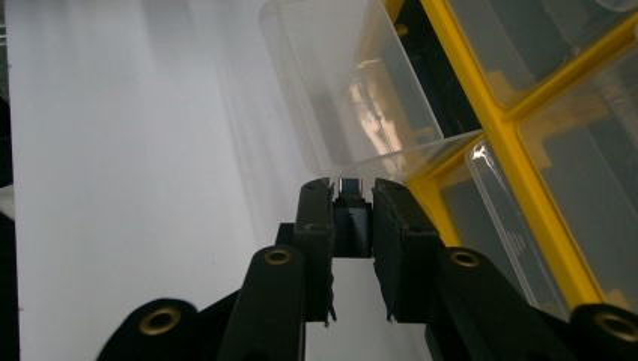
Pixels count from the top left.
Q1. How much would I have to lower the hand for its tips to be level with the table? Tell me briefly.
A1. I'd estimate 15.5 cm.

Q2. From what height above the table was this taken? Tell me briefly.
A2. The camera is at 26.3 cm.

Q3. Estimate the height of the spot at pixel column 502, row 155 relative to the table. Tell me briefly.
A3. It's 11.3 cm up.

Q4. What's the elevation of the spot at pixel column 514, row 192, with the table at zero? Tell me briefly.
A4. Its height is 11.1 cm.

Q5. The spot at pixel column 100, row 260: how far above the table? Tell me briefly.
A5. It's 0.0 cm up.

